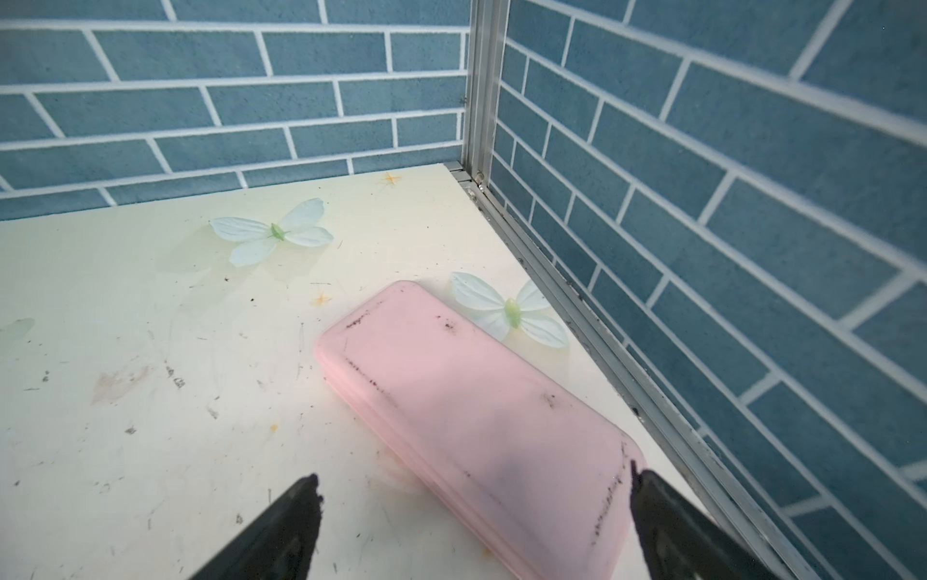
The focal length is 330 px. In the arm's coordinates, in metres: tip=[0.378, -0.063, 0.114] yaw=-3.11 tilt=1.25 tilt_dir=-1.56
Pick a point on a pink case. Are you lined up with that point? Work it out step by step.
Pink case: pixel (476, 416)
Going straight down, the gripper lands at: (456, 555)
Gap right in the picture ≈ 0.008 m
Gap up in the picture ≈ 0.055 m
Picture right, in the arm's axes = (cos(yaw), sin(yaw)) = (cos(-3.11), sin(-3.11)) = (-1.000, -0.032)
Picture up, in the arm's axes = (-sin(yaw), cos(yaw)) = (0.032, -1.000)
Move = gap right · picture right + gap up · picture up = 0.008 · (-1.000, -0.032) + 0.055 · (0.032, -1.000) = (-0.006, -0.055) m
Target = tip + move = (0.378, -0.063) + (-0.006, -0.055) = (0.372, -0.118) m
Length of the move = √((-0.006)² + (-0.055)²) = 0.055 m
Lined up (within 0.02 m)? 0.055 ≥ 0.02, so no
